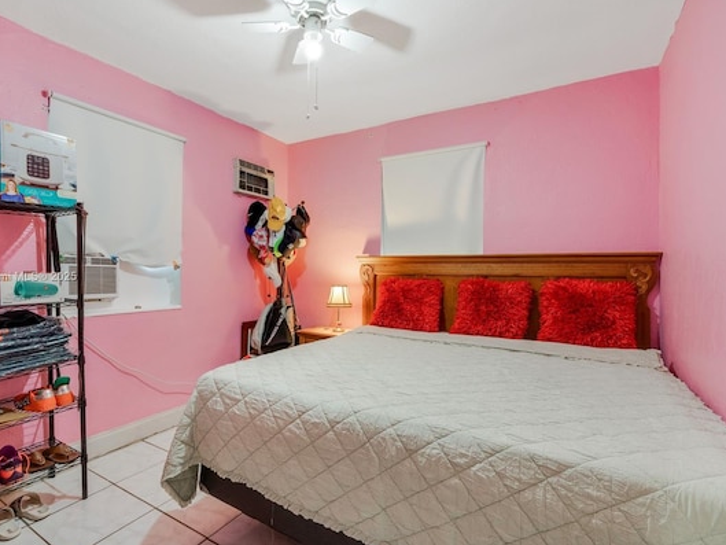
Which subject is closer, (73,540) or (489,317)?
(73,540)

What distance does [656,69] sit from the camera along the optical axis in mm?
2573

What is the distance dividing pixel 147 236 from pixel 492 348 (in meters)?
2.39

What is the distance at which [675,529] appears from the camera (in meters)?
0.87

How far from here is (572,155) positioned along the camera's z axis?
2798 mm

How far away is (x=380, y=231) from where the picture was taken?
3.50 meters

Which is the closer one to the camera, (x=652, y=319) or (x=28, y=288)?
(x=28, y=288)

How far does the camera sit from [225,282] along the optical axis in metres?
3.24

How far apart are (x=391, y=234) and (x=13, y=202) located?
254 cm

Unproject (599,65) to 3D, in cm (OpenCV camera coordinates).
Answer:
(147, -130, 256)

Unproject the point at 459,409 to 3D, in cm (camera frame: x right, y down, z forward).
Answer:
(31, 46, 131)

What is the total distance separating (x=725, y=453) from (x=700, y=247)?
3.45ft

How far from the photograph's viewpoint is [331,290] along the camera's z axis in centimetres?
348

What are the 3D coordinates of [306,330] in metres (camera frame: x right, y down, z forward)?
(-0.52, 0.52, 3.48)

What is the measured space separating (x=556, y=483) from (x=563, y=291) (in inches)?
71.3

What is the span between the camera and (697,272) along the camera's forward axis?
1.80 m

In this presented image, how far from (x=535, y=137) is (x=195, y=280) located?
109 inches

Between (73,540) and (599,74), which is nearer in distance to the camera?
(73,540)

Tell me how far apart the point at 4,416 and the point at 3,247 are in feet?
2.76

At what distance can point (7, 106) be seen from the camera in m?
1.91

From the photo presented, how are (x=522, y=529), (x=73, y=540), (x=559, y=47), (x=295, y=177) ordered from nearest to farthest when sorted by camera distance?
(x=522, y=529) → (x=73, y=540) → (x=559, y=47) → (x=295, y=177)

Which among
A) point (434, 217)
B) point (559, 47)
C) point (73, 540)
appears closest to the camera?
point (73, 540)

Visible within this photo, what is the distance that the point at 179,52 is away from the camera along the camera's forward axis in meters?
2.26
